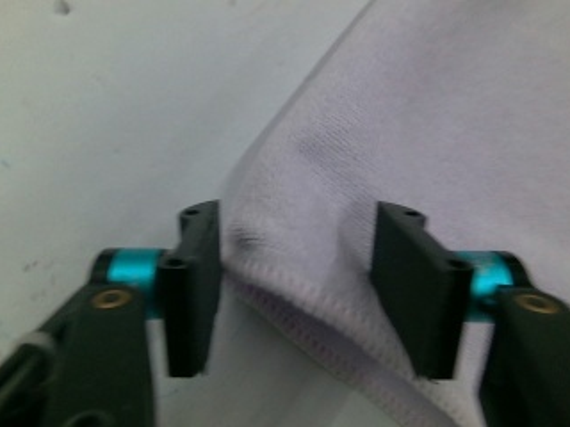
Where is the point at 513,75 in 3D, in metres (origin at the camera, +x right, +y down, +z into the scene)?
(0.084, -0.051, 0.148)

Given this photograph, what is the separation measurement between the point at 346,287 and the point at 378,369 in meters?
0.02

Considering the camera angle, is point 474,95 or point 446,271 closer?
point 446,271

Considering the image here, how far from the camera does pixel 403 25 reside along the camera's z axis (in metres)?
0.13

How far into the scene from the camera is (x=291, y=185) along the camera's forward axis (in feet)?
0.34

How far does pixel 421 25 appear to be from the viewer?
0.13 meters

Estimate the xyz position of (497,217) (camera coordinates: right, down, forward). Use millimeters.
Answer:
(64, 1, 121)

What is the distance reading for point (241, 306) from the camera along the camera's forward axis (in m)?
0.10

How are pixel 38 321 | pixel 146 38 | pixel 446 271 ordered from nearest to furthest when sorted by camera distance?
pixel 446 271
pixel 38 321
pixel 146 38

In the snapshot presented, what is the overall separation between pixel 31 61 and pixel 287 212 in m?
0.10

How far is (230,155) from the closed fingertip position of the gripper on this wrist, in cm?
3.6

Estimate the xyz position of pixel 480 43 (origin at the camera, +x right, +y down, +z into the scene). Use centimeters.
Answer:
(6.8, -5.9, 13.9)

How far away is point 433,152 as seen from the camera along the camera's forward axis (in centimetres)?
12.4

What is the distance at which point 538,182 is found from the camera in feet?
0.46

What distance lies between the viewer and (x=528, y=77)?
0.15 m

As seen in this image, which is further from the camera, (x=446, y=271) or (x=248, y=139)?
(x=248, y=139)

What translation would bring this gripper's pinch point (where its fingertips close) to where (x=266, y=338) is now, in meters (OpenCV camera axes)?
(-0.008, 0.030, 0.002)

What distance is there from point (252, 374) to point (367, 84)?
0.308 ft

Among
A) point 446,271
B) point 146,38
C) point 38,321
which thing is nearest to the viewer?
point 446,271

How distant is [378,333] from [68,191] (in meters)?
0.10

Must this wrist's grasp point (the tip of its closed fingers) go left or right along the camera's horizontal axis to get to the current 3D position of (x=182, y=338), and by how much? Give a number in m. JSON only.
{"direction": "left", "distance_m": 0.021}

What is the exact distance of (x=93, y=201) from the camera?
0.384 ft

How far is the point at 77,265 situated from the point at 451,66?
137 mm

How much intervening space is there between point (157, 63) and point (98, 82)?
2.1cm

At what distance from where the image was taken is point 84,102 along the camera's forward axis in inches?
4.83

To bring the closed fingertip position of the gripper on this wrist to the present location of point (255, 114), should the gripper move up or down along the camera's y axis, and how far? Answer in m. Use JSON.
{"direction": "up", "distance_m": 0.041}
